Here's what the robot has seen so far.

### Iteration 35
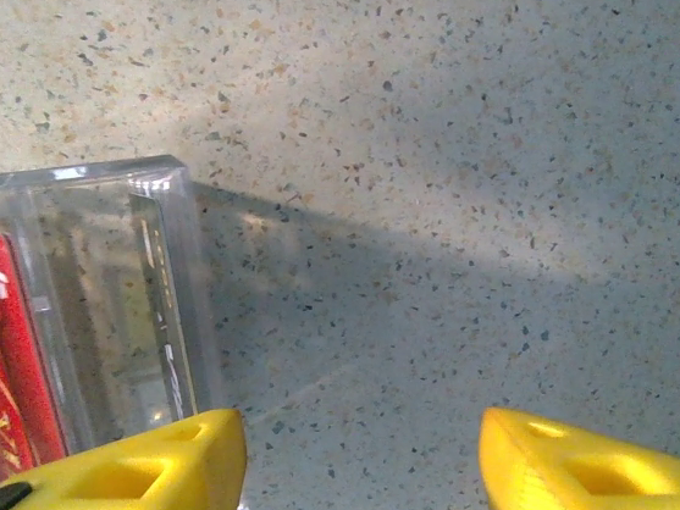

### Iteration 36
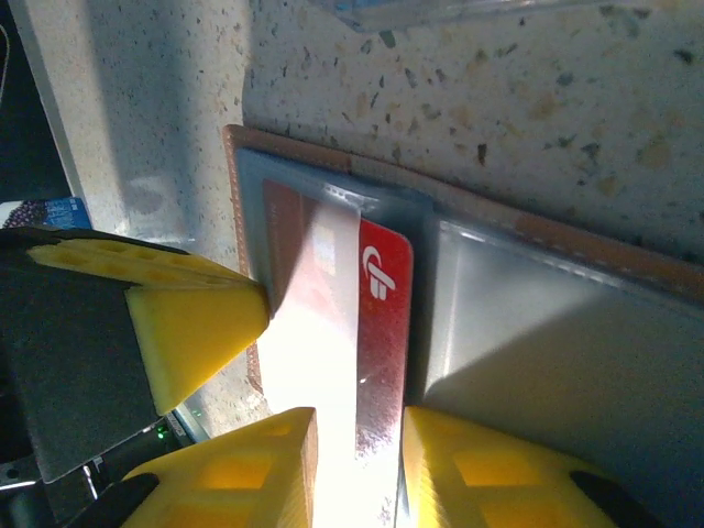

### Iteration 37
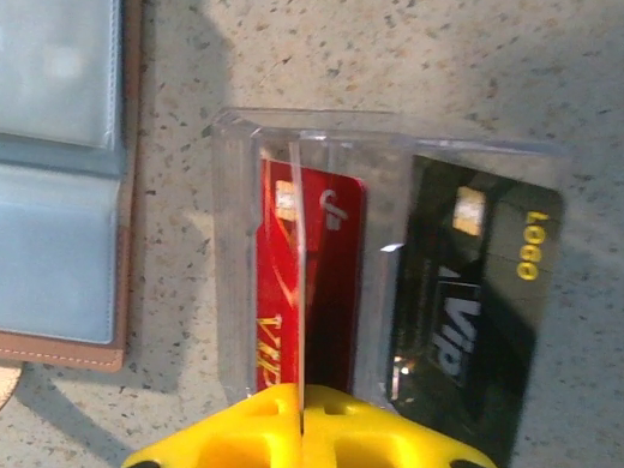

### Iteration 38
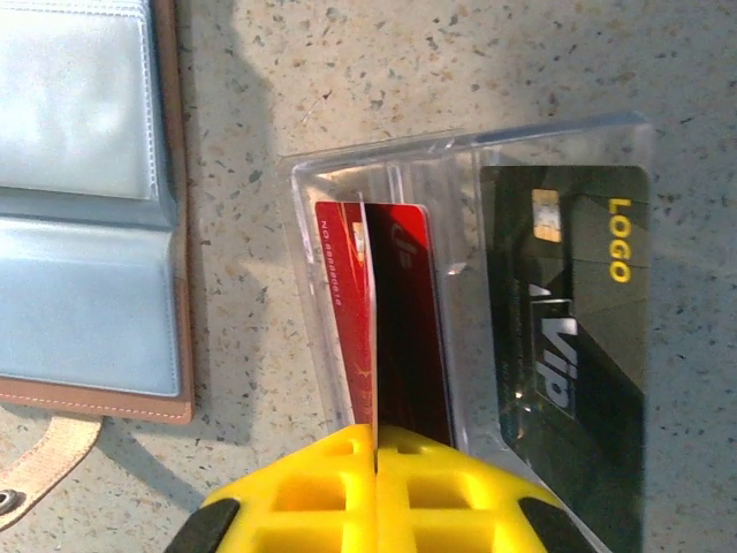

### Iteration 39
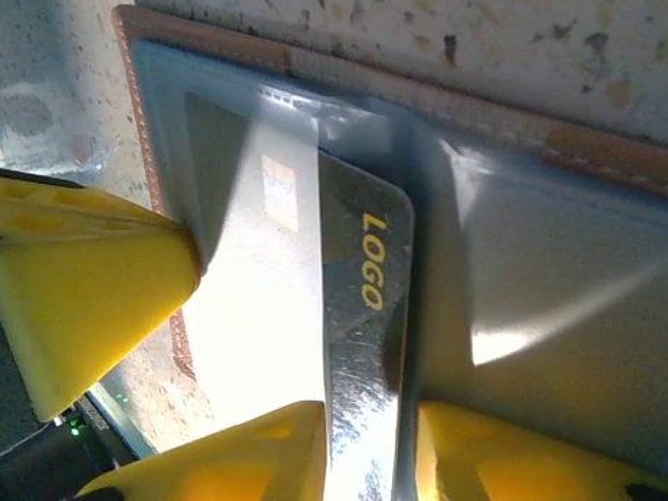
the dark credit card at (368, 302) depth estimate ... 3.5 inches
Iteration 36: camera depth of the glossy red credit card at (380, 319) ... 3.7 inches
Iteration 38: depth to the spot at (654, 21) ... 4.7 inches
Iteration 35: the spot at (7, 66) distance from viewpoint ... 5.2 inches
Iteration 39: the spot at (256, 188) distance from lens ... 4.0 inches
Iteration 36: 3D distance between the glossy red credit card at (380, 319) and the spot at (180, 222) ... 6.1 inches
